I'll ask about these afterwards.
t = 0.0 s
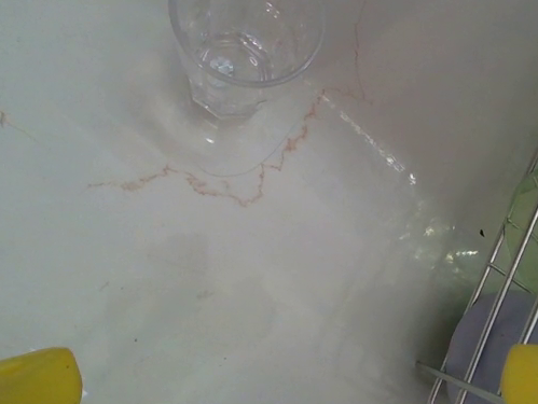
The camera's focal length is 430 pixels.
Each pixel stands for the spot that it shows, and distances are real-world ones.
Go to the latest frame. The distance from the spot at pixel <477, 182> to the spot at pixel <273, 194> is 13 cm.
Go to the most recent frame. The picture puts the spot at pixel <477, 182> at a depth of 26 cm.
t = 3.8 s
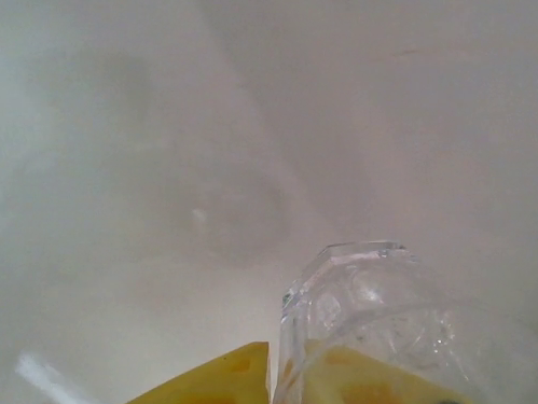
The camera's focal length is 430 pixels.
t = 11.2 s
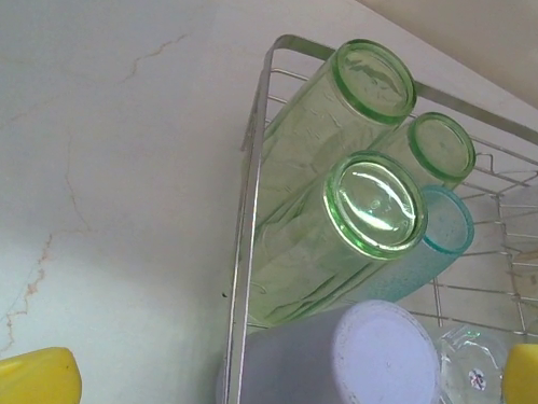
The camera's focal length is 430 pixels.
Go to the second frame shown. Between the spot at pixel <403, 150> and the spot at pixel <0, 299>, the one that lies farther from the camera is the spot at pixel <403, 150>.
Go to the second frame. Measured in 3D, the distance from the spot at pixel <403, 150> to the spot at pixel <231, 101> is 7 cm.
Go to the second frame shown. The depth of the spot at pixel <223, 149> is 14 cm.
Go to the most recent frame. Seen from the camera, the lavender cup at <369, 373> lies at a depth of 18 cm.
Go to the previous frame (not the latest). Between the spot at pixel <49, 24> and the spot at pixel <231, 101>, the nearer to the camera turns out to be the spot at pixel <49, 24>.
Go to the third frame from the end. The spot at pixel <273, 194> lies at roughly 24 cm from the camera.
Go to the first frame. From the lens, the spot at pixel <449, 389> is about 20 cm away.
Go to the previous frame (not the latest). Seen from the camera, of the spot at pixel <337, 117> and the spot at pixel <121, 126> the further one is the spot at pixel <337, 117>.
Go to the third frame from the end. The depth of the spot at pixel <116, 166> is 22 cm.
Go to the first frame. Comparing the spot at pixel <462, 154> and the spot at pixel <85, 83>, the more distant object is the spot at pixel <462, 154>.
